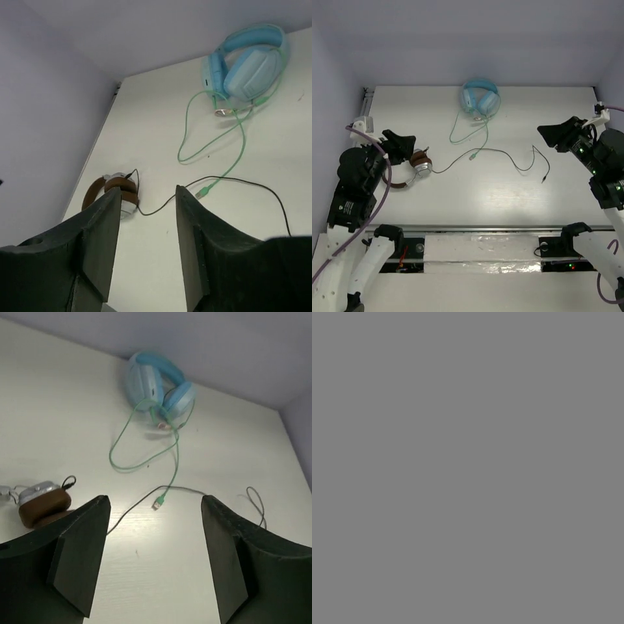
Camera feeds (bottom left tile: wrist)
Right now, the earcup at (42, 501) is 269 mm from the gripper tips.
